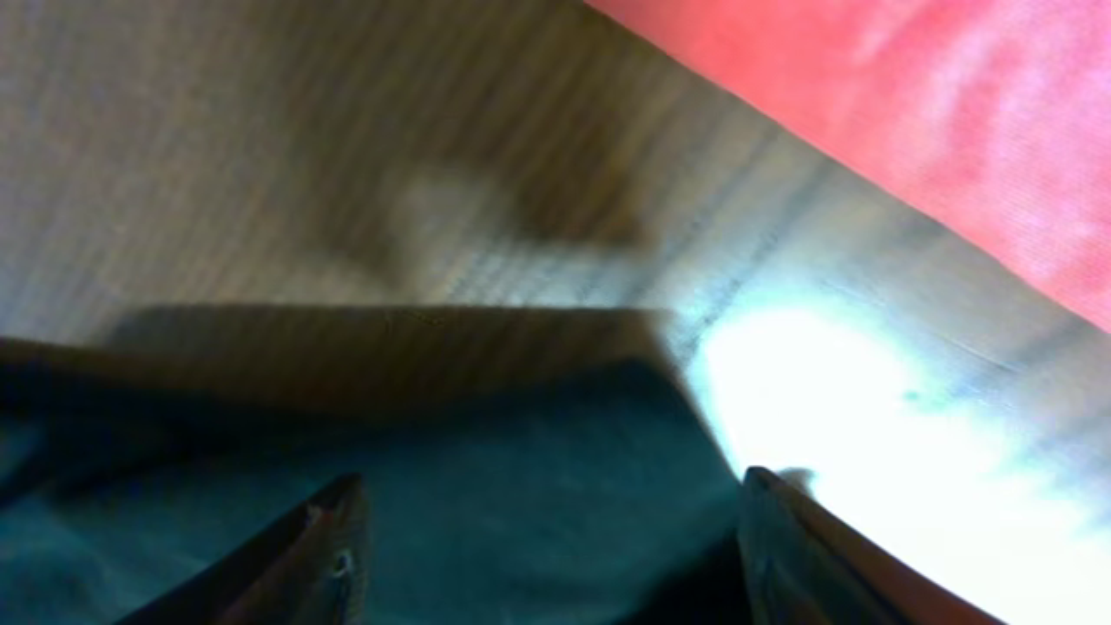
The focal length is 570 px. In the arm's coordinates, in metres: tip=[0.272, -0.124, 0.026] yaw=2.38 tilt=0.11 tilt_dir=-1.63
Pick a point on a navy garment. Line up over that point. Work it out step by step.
Navy garment: pixel (552, 497)
Going straight down, the gripper lands at: (557, 446)
Error right in the image: about 0.000 m
Error up in the image: about -0.013 m
Image right, in the arm's axes = (cos(yaw), sin(yaw)) = (cos(2.38), sin(2.38)) = (-0.724, 0.690)
Image up, in the arm's axes = (-sin(yaw), cos(yaw)) = (-0.690, -0.724)
Move = error right * image right + error up * image up = 0.000 * (-0.724, 0.690) + (-0.013) * (-0.690, -0.724) = (0.009, 0.009) m
Target = tip + move = (0.272, -0.124) + (0.009, 0.009) = (0.281, -0.115) m
Distance to move = sqrt(0.009^2 + 0.009^2) = 0.013 m
Lined up before moving (within 0.02 m)? 0.013 < 0.02, so yes
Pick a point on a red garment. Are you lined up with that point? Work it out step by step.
Red garment: pixel (946, 92)
Going straight down, the gripper lands at: (557, 446)
Error right in the image: about 0.068 m
Error up in the image: about 0.068 m
Image right, in the arm's axes = (cos(yaw), sin(yaw)) = (cos(2.38), sin(2.38)) = (-0.724, 0.690)
Image up, in the arm's axes = (-sin(yaw), cos(yaw)) = (-0.690, -0.724)
Move = error right * image right + error up * image up = 0.068 * (-0.724, 0.690) + 0.068 * (-0.690, -0.724) = (-0.096, -0.002) m
Target = tip + move = (0.272, -0.124) + (-0.096, -0.002) = (0.176, -0.126) m
Distance to move = sqrt((-0.096)^2 + (-0.002)^2) = 0.096 m
Lined up (within 0.02 m)? 0.096 >= 0.02, so no
